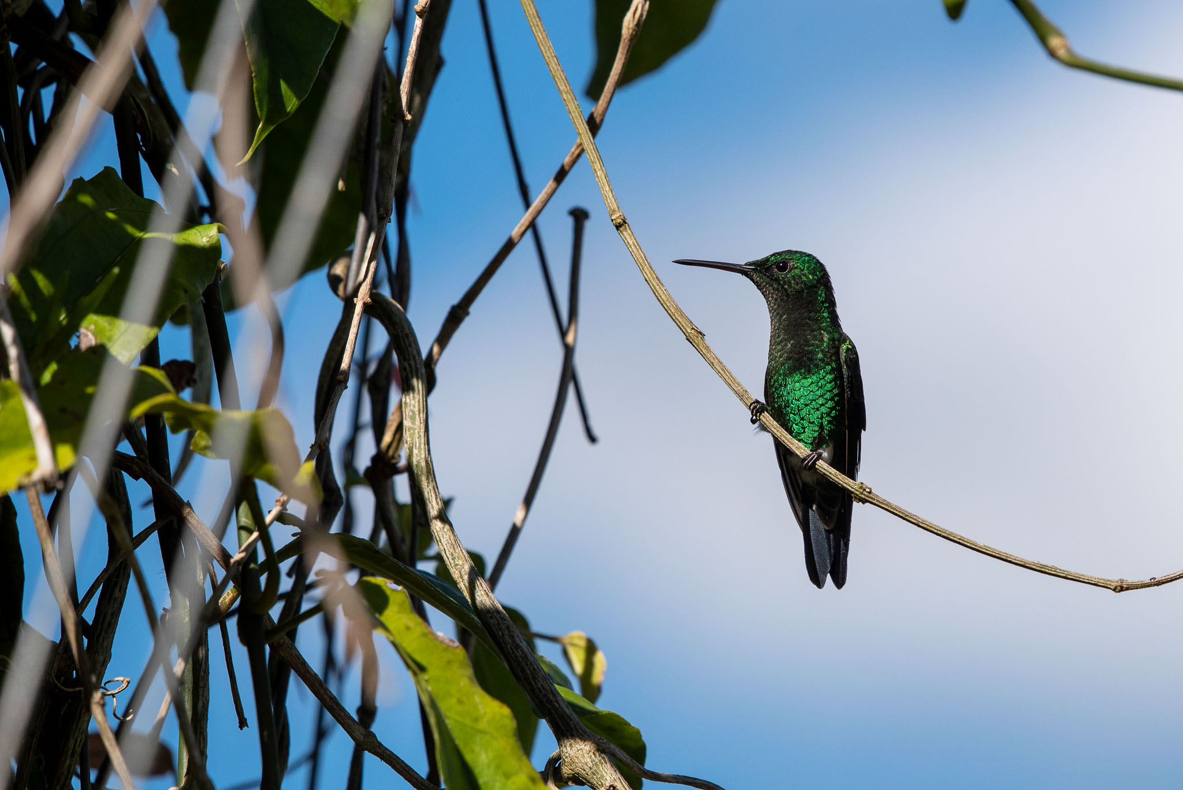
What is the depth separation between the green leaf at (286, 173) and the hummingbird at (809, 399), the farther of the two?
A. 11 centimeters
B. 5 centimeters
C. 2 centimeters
A.
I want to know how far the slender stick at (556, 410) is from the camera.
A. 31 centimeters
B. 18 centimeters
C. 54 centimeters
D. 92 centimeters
A.
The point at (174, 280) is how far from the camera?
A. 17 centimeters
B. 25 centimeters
B.
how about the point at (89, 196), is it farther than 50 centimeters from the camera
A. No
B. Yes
A.
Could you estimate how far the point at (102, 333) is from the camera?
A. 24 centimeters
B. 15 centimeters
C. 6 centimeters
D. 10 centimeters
A.
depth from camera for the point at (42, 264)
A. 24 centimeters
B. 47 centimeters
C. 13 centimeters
A.
